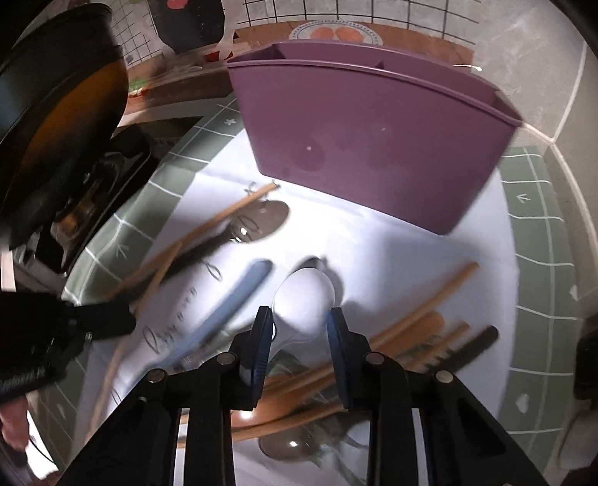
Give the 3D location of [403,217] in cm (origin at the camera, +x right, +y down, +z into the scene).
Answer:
(7.8, -1.9, 16.3)

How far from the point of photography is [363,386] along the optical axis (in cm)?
6.7

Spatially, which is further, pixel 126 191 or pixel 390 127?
pixel 126 191

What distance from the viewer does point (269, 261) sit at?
0.528ft

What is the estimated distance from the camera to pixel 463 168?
10.5 centimetres

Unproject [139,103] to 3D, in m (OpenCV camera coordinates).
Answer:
(-0.378, -0.336, 0.395)

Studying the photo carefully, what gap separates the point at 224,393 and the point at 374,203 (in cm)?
15.3

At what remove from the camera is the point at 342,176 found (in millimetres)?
161

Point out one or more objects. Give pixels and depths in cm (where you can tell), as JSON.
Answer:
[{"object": "grey wall", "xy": [563, 69]}, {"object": "blue spoon", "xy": [225, 311], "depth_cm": 14.5}, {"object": "black frying pan", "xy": [56, 107]}]

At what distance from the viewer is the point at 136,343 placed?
13.4 cm

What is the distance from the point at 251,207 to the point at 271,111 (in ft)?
0.252

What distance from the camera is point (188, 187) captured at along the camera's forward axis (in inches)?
8.04

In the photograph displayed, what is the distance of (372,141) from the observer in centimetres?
12.5

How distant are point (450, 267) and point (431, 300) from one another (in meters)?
0.031

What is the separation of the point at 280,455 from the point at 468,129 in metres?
0.201

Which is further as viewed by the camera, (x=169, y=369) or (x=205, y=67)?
(x=205, y=67)

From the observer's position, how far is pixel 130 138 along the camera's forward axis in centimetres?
22.7

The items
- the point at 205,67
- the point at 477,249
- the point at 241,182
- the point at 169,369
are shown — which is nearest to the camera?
the point at 169,369
